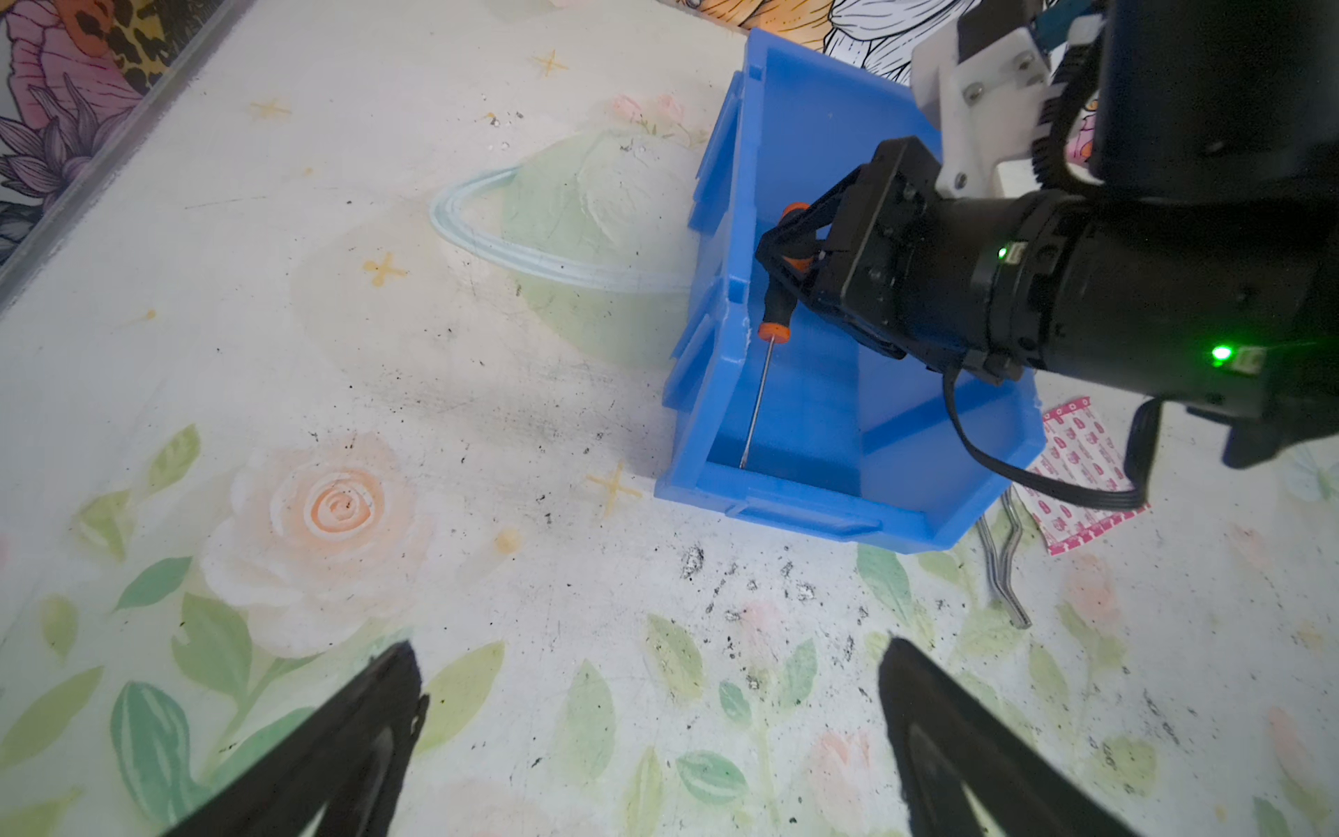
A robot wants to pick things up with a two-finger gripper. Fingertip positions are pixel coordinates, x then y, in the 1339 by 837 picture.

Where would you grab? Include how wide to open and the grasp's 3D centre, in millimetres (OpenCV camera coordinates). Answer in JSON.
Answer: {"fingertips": [[972, 589], [1033, 612]], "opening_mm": 45, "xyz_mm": [223, 117, 300]}

